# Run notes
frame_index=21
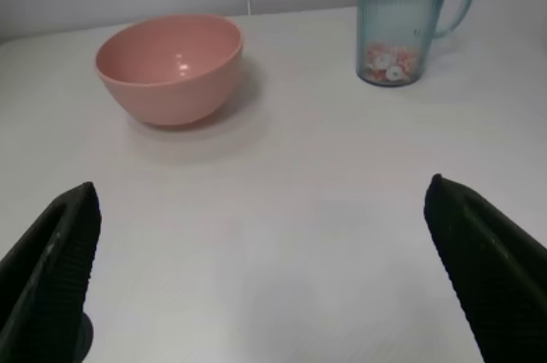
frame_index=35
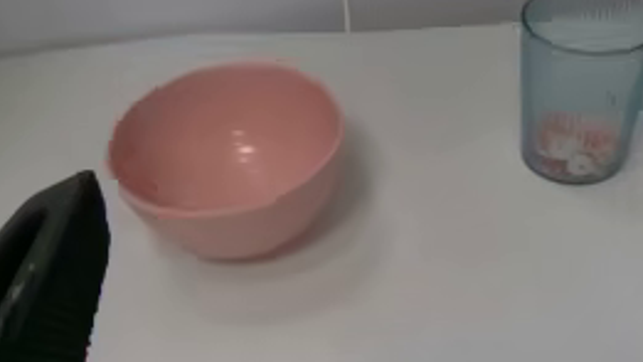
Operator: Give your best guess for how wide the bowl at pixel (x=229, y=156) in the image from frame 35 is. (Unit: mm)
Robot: 146
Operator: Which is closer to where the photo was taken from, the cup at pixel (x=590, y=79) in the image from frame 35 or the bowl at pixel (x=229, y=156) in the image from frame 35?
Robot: cup
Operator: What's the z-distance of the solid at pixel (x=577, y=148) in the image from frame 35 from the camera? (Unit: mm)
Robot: 510
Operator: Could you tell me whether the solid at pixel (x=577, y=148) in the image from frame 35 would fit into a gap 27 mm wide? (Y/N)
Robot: N.
